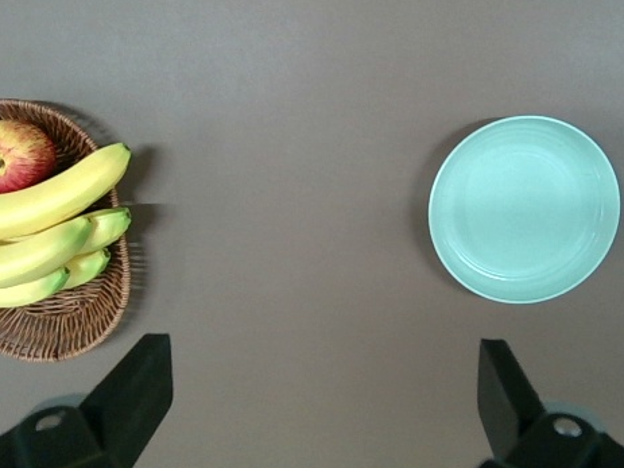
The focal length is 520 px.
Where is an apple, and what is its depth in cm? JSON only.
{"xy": [8, 154], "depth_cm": 47.9}
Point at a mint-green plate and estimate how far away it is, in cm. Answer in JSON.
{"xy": [526, 197], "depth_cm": 55.5}
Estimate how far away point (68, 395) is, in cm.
58.8
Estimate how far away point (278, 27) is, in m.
0.530
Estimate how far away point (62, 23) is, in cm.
52.8
